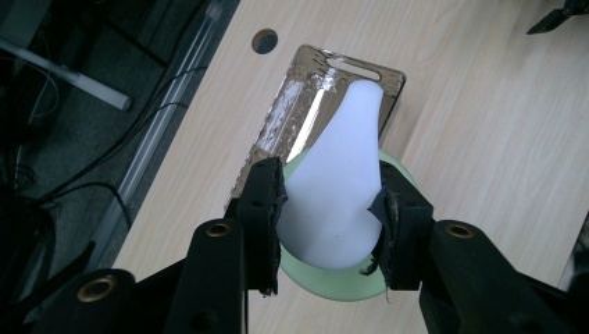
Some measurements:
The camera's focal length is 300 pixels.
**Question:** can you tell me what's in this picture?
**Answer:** a black two-fingered gripper has a smooth white pear-shaped object between its fingers, above a round green dish and a see-through brownish tray on a light wood table.

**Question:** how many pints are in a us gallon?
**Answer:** 8 pints

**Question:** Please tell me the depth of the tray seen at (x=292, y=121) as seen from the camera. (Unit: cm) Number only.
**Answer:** 46.8

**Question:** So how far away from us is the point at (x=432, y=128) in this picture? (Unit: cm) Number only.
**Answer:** 43.0

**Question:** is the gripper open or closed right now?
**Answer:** it's partly open, with its fingers closed in on something between them.

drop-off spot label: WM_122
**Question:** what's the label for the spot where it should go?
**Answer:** WM_122

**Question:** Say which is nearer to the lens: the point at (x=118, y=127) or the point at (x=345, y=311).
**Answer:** point at (x=345, y=311)

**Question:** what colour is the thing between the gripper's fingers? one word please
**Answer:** white

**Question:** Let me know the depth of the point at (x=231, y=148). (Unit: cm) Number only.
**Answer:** 51.2

